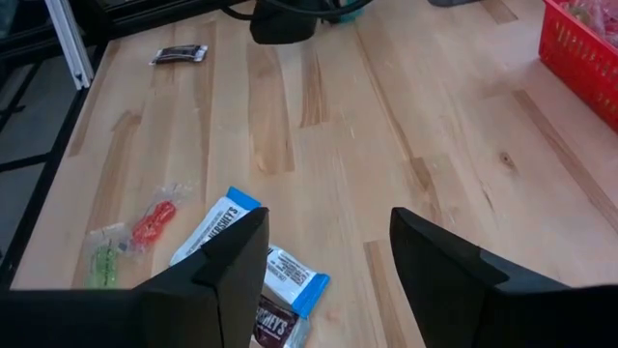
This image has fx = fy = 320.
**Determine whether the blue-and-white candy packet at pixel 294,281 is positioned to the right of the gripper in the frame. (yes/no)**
no

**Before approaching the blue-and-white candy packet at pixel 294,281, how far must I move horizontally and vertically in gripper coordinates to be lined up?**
1.9 cm to the left, 9.4 cm down.

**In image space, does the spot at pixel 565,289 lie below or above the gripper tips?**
Below.

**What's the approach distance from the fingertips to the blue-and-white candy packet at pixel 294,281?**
Approx. 8.4 cm.

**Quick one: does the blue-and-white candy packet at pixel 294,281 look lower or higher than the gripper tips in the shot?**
Lower.

